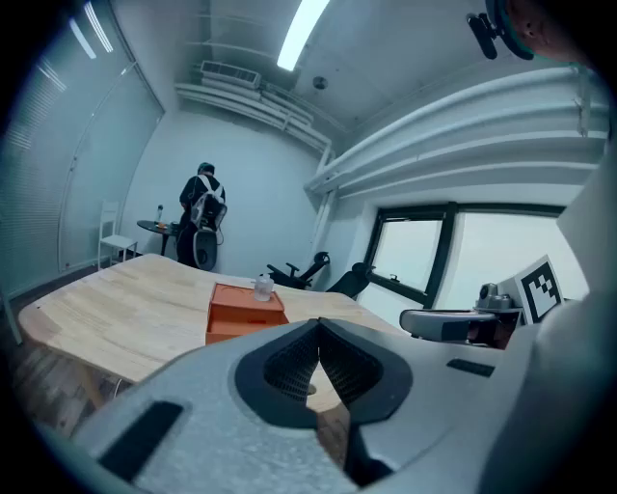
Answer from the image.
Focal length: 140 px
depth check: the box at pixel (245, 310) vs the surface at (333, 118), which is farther surface at (333, 118)
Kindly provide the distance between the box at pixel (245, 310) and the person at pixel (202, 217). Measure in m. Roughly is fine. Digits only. 1.42
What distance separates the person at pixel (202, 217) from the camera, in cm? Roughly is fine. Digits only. 133
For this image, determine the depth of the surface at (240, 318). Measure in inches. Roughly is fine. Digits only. 16
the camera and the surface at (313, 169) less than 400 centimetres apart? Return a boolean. True
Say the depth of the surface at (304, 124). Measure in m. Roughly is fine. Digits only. 1.83
